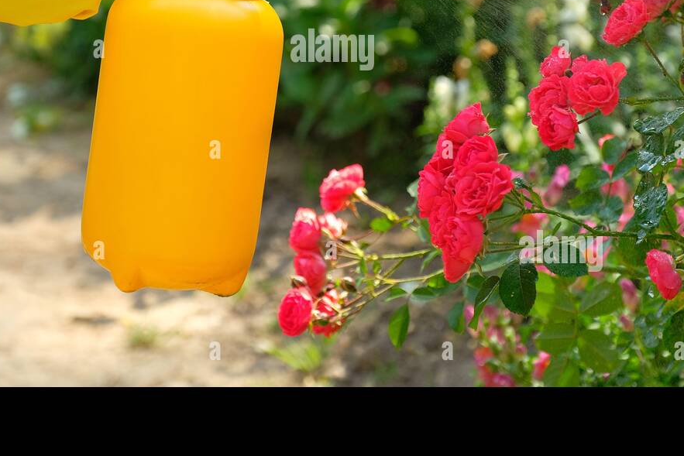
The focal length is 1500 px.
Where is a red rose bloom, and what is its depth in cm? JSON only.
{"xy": [459, 245], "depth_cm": 95.0}
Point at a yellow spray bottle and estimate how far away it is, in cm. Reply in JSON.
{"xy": [190, 83], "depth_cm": 89.3}
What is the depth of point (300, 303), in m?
1.090
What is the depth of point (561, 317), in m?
1.166
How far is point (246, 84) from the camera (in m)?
0.904
